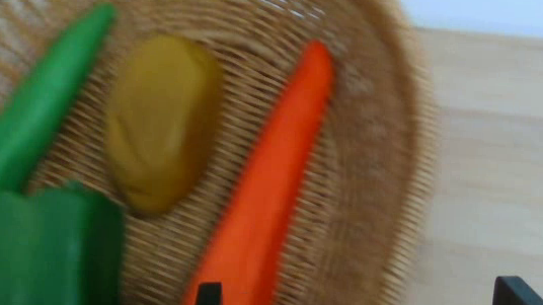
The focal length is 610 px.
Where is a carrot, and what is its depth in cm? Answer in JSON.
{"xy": [245, 249], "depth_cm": 29.6}
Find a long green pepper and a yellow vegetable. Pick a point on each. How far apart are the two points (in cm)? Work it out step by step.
Long green pepper: at (4, 157), depth ≈ 32.5 cm
Yellow vegetable: at (166, 94), depth ≈ 29.7 cm
Offset across the image ≈ 9.3 cm
Depth offset = 32.5 − 29.7 = 2.8 cm
Total distance = √(offset across the image² + depth offset²) = √(9.3² + 2.8²) = 9.7 cm
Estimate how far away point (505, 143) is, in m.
0.328
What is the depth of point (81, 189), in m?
0.298
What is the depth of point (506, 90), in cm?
33.3
